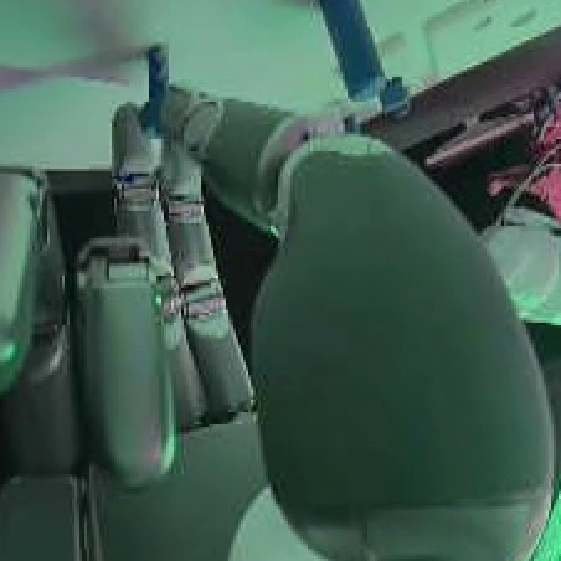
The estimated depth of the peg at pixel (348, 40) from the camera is 10.9 centimeters.
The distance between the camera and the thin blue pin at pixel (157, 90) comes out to 10.4 centimeters.
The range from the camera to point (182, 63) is 13.1 centimeters.
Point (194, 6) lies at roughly 10.0 centimeters from the camera.
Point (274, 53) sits 15.3 centimeters from the camera.
